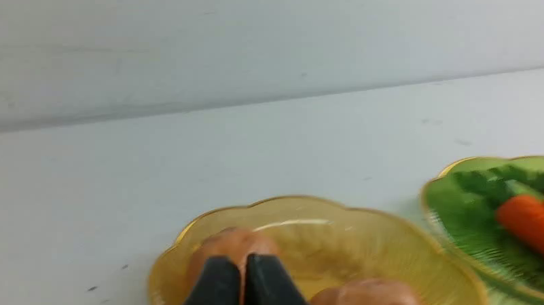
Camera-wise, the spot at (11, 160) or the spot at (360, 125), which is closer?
the spot at (11, 160)
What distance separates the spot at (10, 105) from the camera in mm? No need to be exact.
around 745 millimetres
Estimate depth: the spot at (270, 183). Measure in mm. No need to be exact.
around 705 millimetres
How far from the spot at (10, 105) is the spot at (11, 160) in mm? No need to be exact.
around 80 millimetres
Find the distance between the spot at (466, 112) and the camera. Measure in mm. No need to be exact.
around 923 millimetres
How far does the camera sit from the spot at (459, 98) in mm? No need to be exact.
around 968 millimetres
